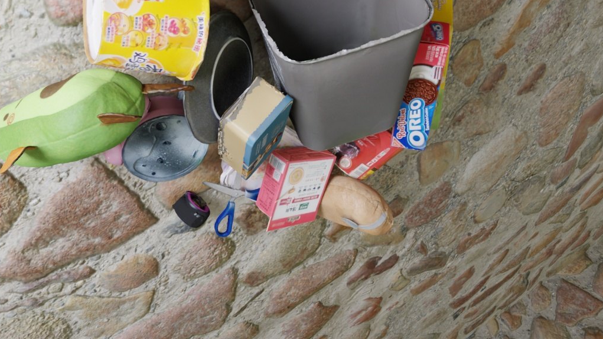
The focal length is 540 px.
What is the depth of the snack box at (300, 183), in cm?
88.4
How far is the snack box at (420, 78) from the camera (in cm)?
79.8
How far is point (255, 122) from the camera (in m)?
0.695
